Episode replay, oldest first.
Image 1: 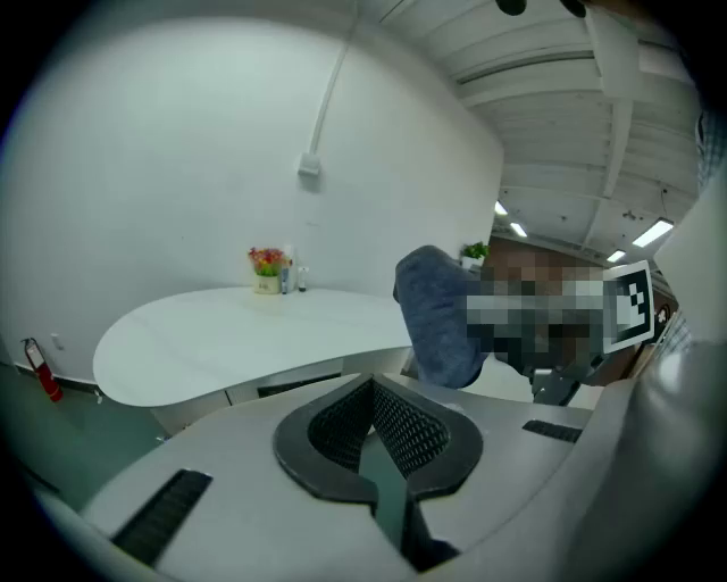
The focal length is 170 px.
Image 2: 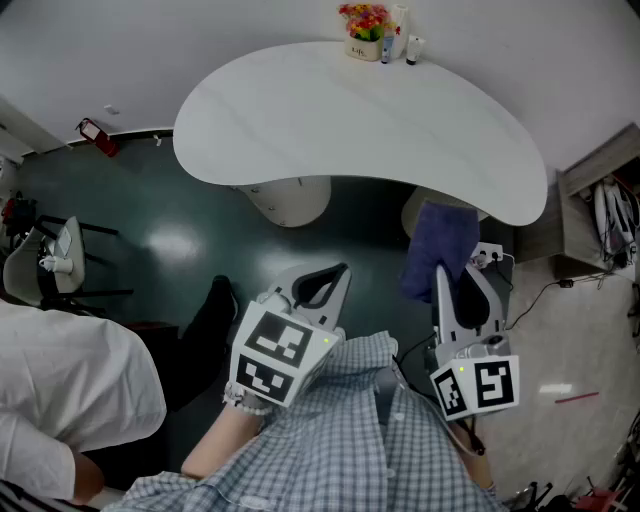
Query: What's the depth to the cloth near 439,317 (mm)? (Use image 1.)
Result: 178
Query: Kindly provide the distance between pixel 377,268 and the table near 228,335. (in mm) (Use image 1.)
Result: 841
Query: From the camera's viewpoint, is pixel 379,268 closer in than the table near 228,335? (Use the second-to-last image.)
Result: no
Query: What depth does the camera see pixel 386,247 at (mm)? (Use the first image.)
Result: 1033
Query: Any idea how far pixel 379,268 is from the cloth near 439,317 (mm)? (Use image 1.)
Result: 899
